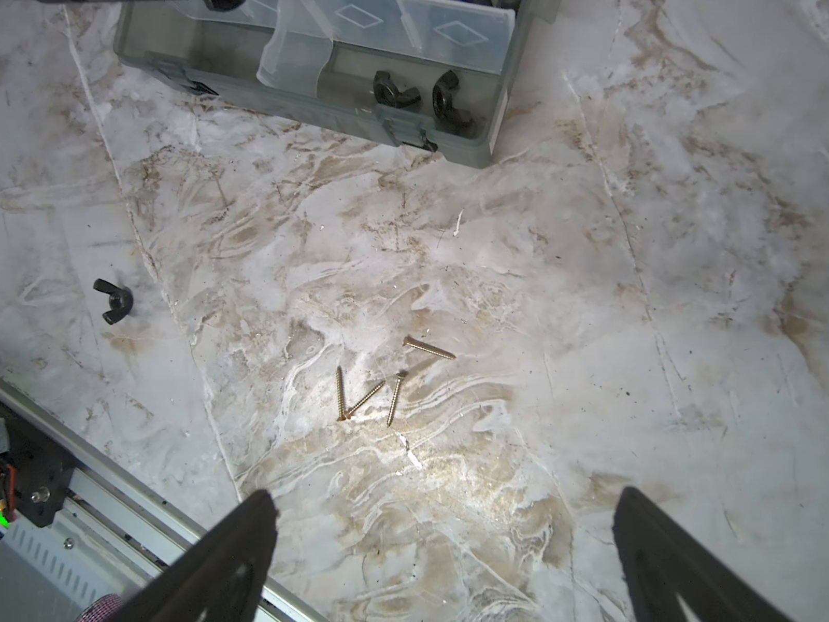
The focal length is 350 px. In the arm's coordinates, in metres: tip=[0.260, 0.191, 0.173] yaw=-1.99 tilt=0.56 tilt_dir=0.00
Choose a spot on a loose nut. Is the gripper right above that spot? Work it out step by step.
Loose nut: pixel (113, 301)
Going straight down, the gripper lands at: (498, 393)
Offset right in the image ~ -0.345 m
Offset up in the image ~ 0.067 m
Image right, in the arm's axes = (cos(yaw), sin(yaw)) = (cos(-1.99), sin(-1.99)) = (-0.407, -0.913)
Image up, in the arm's axes = (-sin(yaw), cos(yaw)) = (0.913, -0.407)
Move = offset right * image right + offset up * image up = -0.345 * (-0.407, -0.913) + 0.067 * (0.913, -0.407) = (0.202, 0.288) m
New position = tip + move = (0.260, 0.191) + (0.202, 0.288) = (0.462, 0.479) m
Length of the move = sqrt(0.202**2 + 0.288**2) = 0.352 m
Lined up (within 0.02 m)? 0.352 >= 0.02, so no
